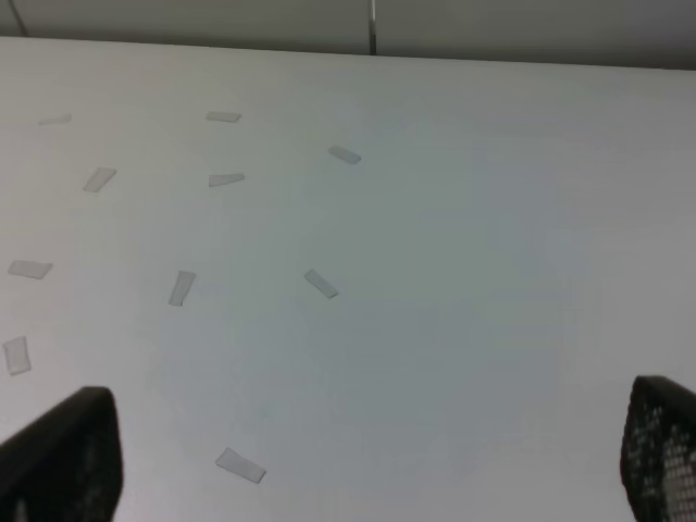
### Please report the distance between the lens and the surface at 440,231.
About 18.9 in.

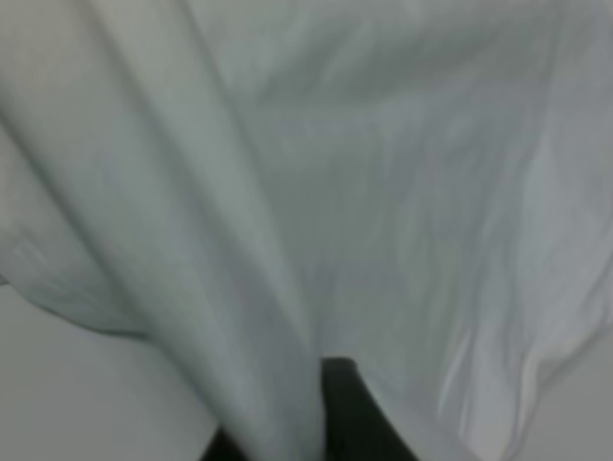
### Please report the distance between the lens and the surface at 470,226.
About 10.8 in.

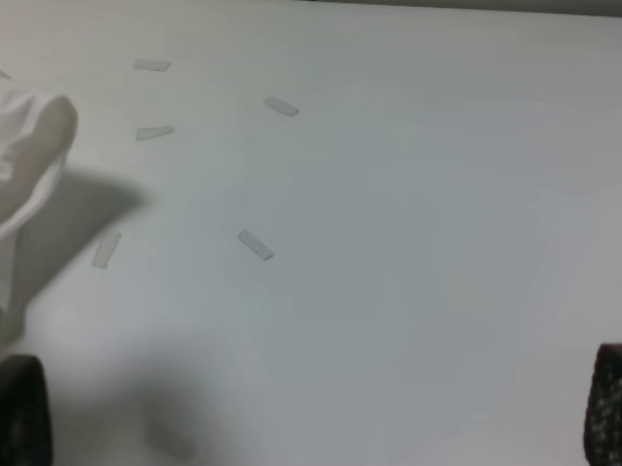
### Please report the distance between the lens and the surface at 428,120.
About 20.8 in.

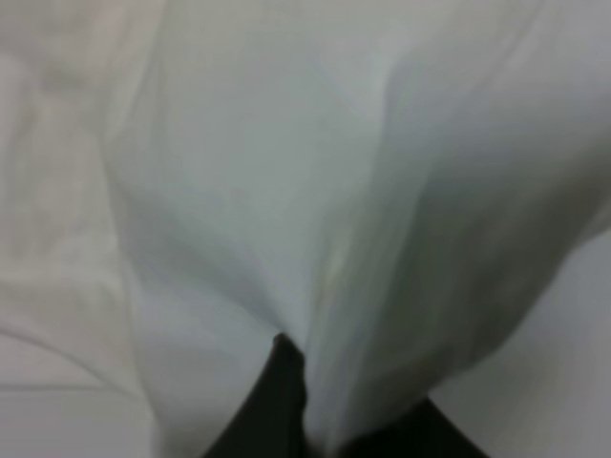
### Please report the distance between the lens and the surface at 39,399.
About 8.9 in.

